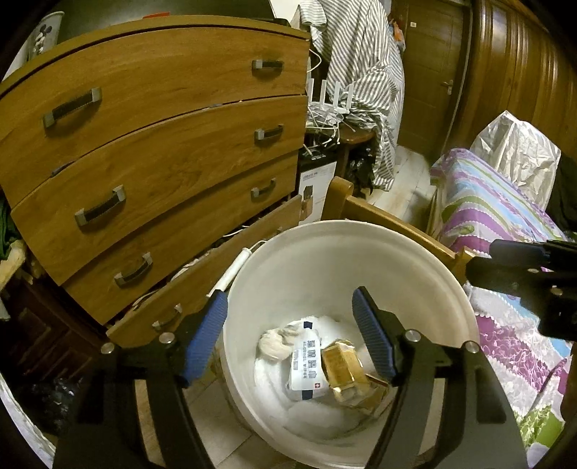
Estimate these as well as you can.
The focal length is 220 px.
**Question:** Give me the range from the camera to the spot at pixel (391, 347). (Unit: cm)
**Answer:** Around 7.1 cm.

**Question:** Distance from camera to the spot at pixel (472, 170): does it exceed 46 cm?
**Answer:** yes

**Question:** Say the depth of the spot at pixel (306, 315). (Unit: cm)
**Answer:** Maybe 33.8 cm.

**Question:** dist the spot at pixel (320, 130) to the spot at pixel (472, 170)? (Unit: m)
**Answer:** It's about 0.622 m.

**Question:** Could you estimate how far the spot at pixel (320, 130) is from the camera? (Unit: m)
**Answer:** Approximately 0.702 m.

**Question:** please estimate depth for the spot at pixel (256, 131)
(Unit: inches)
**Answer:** 19.7 in.

